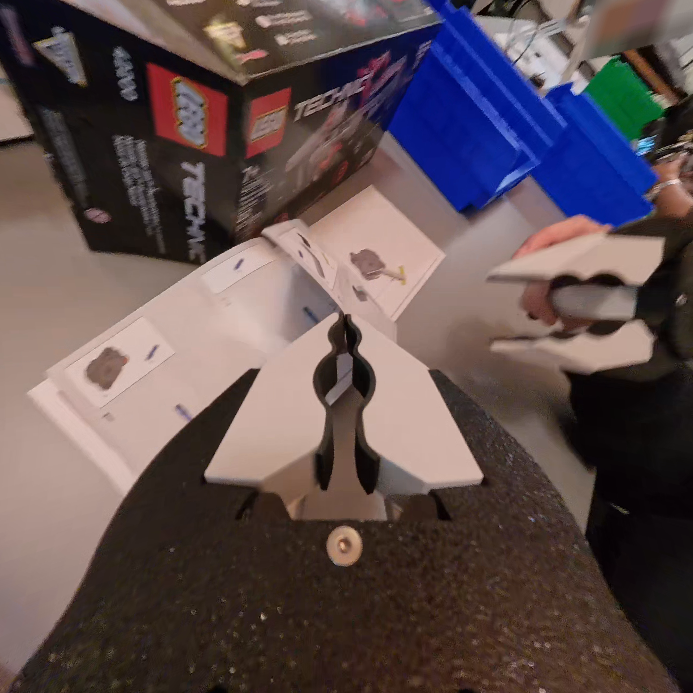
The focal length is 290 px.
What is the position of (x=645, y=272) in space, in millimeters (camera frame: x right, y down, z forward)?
(169, -42, 165)

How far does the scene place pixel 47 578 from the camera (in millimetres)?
143

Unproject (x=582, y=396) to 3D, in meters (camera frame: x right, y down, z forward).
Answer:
(0.261, 0.055, 0.322)

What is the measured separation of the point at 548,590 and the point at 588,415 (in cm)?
36.8

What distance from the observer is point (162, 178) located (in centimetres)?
16.1

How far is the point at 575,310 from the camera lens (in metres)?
0.211

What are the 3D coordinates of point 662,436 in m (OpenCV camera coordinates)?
(0.309, 0.088, 0.285)

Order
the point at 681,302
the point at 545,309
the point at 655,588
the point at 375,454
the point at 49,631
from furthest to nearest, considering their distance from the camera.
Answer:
the point at 655,588 > the point at 545,309 > the point at 681,302 > the point at 49,631 > the point at 375,454

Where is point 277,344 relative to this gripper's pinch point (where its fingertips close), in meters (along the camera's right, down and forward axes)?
(-0.048, 0.013, 0.048)

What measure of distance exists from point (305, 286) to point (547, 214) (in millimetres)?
568

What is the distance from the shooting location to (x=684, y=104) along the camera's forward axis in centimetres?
122.2

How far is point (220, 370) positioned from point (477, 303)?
30.7 cm

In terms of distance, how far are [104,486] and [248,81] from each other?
217mm

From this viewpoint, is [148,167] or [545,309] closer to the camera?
[148,167]

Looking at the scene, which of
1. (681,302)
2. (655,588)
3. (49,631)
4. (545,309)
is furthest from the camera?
(655,588)

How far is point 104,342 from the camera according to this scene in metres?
0.182

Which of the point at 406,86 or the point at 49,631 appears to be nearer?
the point at 49,631

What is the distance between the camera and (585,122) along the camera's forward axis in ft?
2.078

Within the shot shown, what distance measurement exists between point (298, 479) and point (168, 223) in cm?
19.5

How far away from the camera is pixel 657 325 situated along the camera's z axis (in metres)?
0.174

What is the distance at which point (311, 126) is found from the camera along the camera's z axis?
0.189 metres

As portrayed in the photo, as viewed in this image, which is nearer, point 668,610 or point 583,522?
point 668,610

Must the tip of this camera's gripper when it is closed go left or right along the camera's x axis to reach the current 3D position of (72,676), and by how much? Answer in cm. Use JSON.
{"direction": "left", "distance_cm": 3.6}

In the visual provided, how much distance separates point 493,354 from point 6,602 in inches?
15.89

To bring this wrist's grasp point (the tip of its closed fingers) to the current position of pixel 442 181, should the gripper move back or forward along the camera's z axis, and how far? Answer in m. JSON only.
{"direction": "forward", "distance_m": 0.256}

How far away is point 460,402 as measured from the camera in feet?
0.277

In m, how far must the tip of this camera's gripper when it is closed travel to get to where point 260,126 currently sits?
0.108
